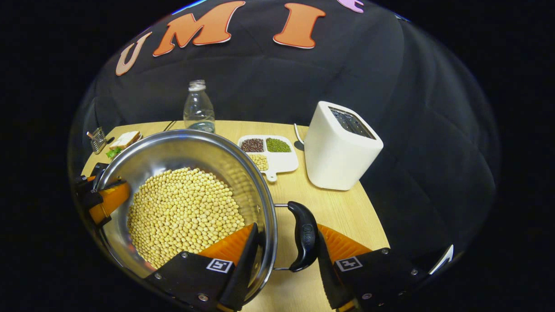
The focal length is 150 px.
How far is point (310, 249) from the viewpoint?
90mm

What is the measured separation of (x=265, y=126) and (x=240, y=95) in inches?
7.25

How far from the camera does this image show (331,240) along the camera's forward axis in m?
0.091

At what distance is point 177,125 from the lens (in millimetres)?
436

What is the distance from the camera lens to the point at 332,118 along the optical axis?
268mm

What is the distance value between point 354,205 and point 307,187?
12.4 centimetres

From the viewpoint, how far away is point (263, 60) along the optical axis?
17.18 inches

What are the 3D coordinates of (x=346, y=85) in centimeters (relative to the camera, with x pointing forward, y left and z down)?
(49.7, -28.7, -34.3)

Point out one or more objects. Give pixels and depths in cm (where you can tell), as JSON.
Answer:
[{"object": "white toaster", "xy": [340, 147], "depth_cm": 23.6}, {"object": "pot", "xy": [172, 151]}]

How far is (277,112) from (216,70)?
1.088ft

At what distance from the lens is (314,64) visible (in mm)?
447

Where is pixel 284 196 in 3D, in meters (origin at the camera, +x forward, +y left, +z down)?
(0.279, -0.014, 0.092)

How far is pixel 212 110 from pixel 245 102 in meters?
0.342

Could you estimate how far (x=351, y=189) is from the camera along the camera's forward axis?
0.321m

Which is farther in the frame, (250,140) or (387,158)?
(387,158)

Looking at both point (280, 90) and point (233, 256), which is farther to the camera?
point (280, 90)

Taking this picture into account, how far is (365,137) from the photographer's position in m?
0.228

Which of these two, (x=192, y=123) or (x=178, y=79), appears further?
(x=178, y=79)
